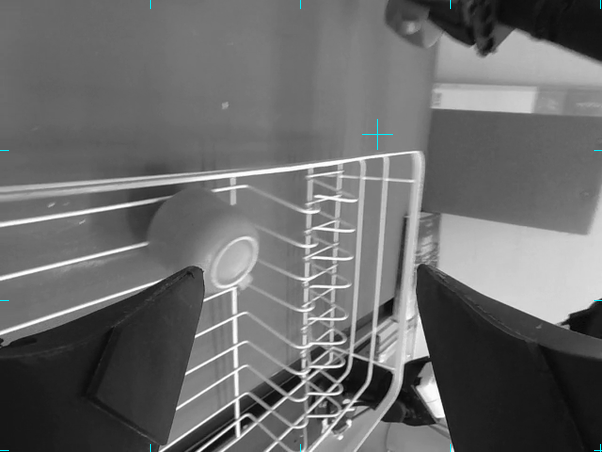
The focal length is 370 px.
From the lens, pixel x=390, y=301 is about 72 centimetres away.
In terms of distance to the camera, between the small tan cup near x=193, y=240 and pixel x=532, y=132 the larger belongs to pixel x=532, y=132.
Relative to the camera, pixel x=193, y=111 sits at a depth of 29 centimetres.
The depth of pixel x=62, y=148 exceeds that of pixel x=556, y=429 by 16 centimetres.
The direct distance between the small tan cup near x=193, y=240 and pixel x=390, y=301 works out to 57 centimetres.
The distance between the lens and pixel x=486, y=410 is 9 centimetres.
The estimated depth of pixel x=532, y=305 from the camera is 71 centimetres.
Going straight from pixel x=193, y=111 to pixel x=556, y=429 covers 29 centimetres.
